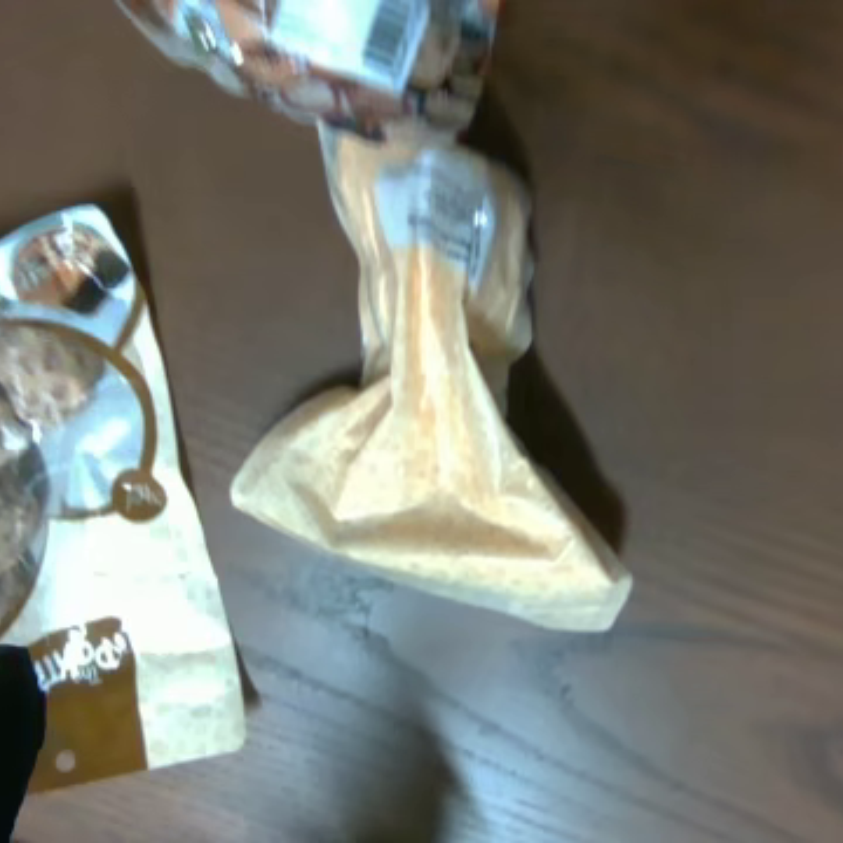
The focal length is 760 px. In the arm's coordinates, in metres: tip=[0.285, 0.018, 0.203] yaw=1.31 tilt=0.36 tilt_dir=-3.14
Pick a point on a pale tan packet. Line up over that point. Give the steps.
Pale tan packet: at (389, 476)
Going straight down, the gripper lands at: (443, 467)
Gap right in the picture ≈ -0.019 m
Gap up in the picture ≈ -0.005 m
Picture right, in the arm's axes = (cos(yaw), sin(yaw)) = (cos(1.31), sin(1.31)) = (0.258, 0.966)
Picture up, in the arm's axes = (-sin(yaw), cos(yaw)) = (-0.966, 0.258)
Move = gap right × picture right + gap up × picture up = -0.019 × (0.258, 0.966) + (-0.005) × (-0.966, 0.258) = (0.000, -0.020) m
Target = tip + move = (0.285, 0.018) + (0.000, -0.020) = (0.285, -0.002) m
Length of the move = √(0.000² + (-0.020)²) = 0.02000 m
Lined up to begin with (within 0.02 m)? 0.02000 ≥ 0.02, so no
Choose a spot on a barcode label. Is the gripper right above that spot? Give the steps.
Barcode label: at (354, 36)
Going straight down, the gripper lands at: (443, 467)
Gap right in the picture ≈ -0.034 m
Gap up in the picture ≈ 0.147 m
Picture right, in the arm's axes = (cos(yaw), sin(yaw)) = (cos(1.31), sin(1.31)) = (0.258, 0.966)
Picture up, in the arm's axes = (-sin(yaw), cos(yaw)) = (-0.966, 0.258)
Move = gap right × picture right + gap up × picture up = -0.034 × (0.258, 0.966) + 0.147 × (-0.966, 0.258) = (-0.151, 0.005) m
Target = tip + move = (0.285, 0.018) + (-0.151, 0.005) = (0.134, 0.023) m
Length of the move = √((-0.151)² + 0.005²) = 0.151 m
Lined up (within 0.02 m)? 0.151 ≥ 0.02, so no
